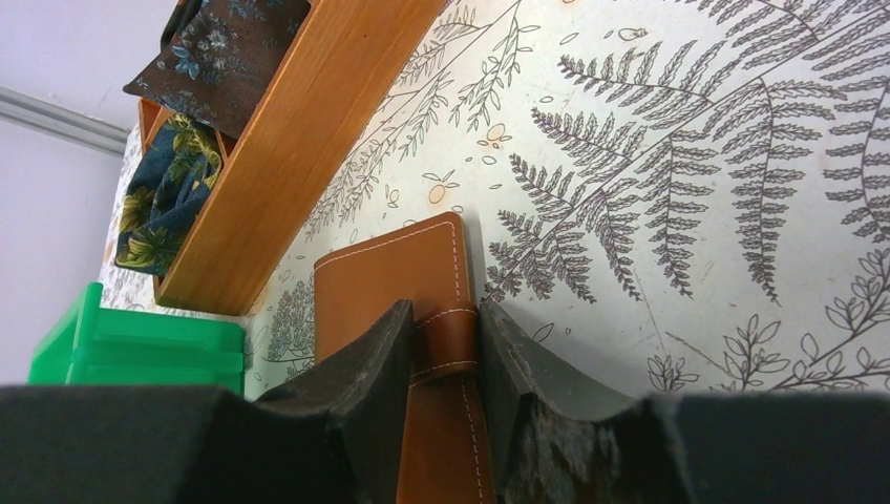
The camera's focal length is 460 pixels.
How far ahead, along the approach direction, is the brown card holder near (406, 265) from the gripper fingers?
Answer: 2.0 cm
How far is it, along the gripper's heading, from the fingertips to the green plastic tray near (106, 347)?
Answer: 1.9 cm
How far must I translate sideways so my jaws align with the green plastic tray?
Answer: 15.7 cm left
